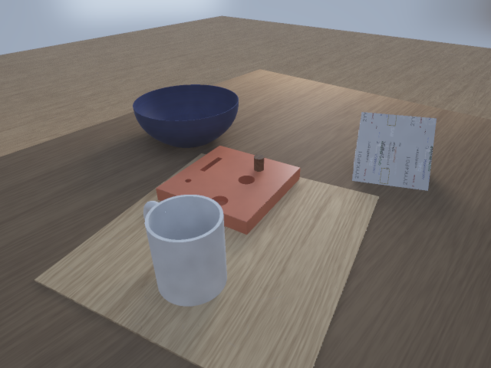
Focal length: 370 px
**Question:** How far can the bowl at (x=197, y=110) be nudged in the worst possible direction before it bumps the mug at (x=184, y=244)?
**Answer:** 19.7 centimeters.

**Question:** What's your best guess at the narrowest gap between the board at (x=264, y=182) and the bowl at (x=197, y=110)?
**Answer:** 2.0 centimeters.

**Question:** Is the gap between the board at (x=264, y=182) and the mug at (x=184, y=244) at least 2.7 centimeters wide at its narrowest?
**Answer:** Yep.

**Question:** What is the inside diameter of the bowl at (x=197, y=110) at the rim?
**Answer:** 17.3 centimeters.

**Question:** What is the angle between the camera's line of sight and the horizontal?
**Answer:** 32 deg.

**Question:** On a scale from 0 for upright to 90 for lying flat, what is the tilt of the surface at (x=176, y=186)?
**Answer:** 90 deg.

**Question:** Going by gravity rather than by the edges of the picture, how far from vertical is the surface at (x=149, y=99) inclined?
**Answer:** 8 deg.

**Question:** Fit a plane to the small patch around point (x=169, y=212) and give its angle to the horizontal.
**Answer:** 90 deg.

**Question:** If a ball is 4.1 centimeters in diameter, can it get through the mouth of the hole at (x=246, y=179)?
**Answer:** Nope.

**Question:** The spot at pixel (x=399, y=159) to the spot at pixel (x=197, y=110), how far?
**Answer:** 37.3 centimeters.

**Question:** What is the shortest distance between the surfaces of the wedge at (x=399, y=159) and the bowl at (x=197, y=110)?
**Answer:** 19.5 centimeters.

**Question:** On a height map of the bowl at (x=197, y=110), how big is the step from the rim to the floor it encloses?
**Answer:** 5.9 centimeters.

